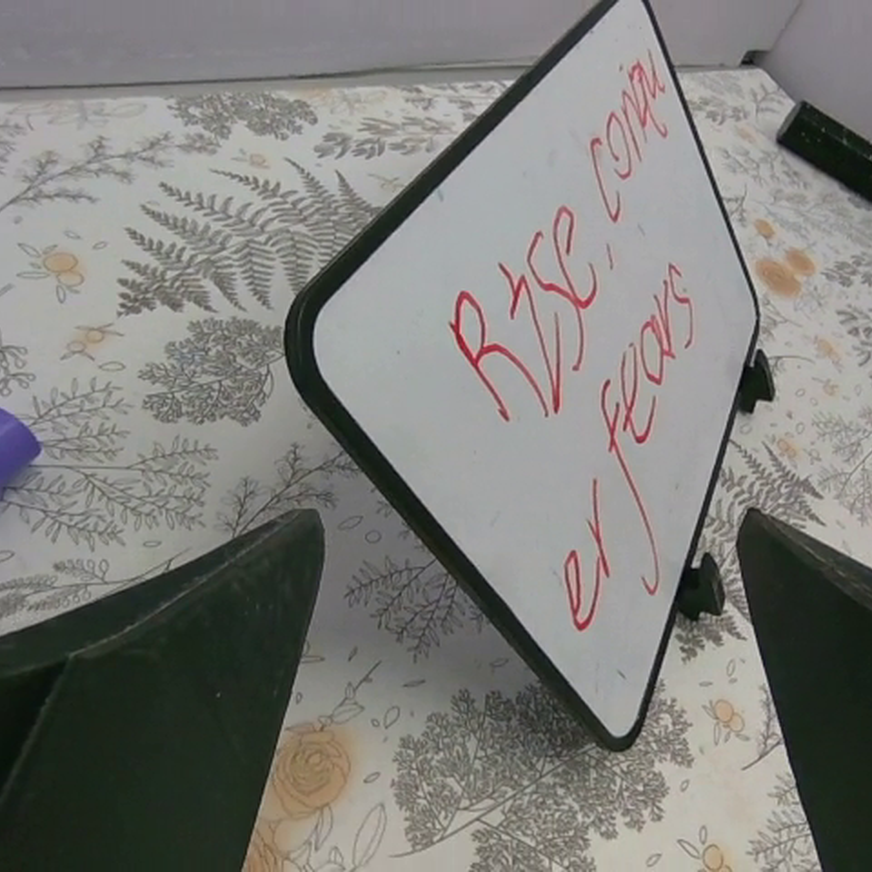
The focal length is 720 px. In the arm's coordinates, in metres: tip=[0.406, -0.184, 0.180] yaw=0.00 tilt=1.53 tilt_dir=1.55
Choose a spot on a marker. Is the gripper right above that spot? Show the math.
Marker: at (4, 445)
Where the gripper would land: (377, 725)
Gap right in the image ~ -0.148 m
Gap up in the image ~ 0.071 m
Image right, in the arm's axes = (cos(yaw), sin(yaw)) = (cos(0.00), sin(0.00)) = (1.000, 0.000)
Image up, in the arm's axes = (-sin(yaw), cos(yaw)) = (0.000, 1.000)
Move = gap right * image right + gap up * image up = -0.148 * (1.000, 0.000) + 0.071 * (0.000, 1.000) = (-0.148, 0.071) m
New position = tip + move = (0.406, -0.184) + (-0.148, 0.071) = (0.258, -0.113) m
Length of the move = sqrt((-0.148)**2 + 0.071**2) = 0.164 m
Lined up (within 0.02 m)? 0.164 >= 0.02, so no
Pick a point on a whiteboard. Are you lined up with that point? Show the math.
Whiteboard: at (525, 346)
Where the gripper would land: (377, 725)
Gap right in the image ~ 0.013 m
Gap up in the image ~ 0.096 m
Image right, in the arm's axes = (cos(yaw), sin(yaw)) = (cos(0.00), sin(0.00)) = (1.000, 0.000)
Image up, in the arm's axes = (-sin(yaw), cos(yaw)) = (0.000, 1.000)
Move = gap right * image right + gap up * image up = 0.013 * (1.000, 0.000) + 0.096 * (0.000, 1.000) = (0.013, 0.096) m
New position = tip + move = (0.406, -0.184) + (0.013, 0.096) = (0.419, -0.088) m
Length of the move = sqrt(0.013**2 + 0.096**2) = 0.097 m
Lined up (within 0.02 m)? 0.097 >= 0.02, so no
